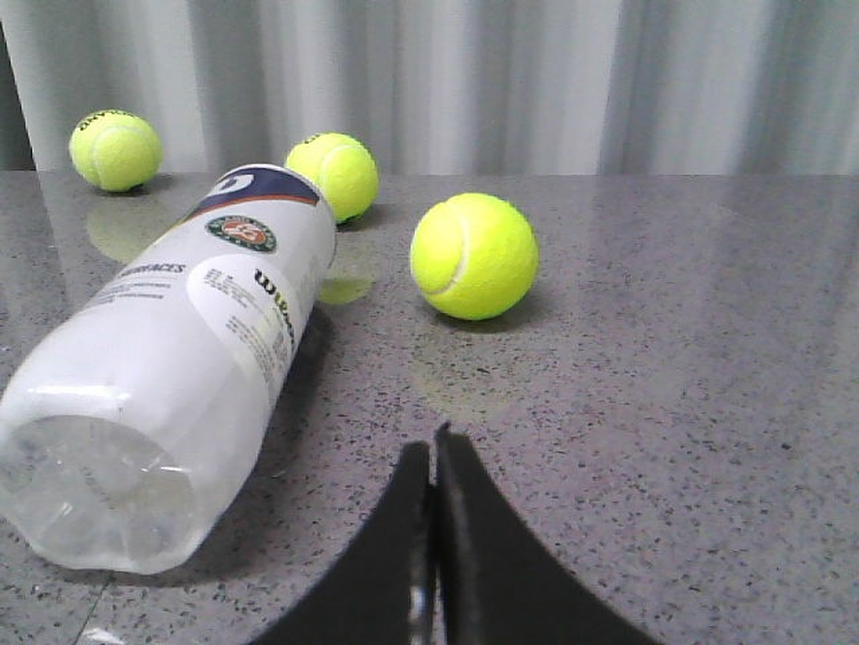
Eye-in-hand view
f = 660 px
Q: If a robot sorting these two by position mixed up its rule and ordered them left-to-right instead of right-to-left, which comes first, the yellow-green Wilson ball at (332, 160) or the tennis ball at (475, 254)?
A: the yellow-green Wilson ball
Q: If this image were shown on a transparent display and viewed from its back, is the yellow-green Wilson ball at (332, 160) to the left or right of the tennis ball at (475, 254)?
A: right
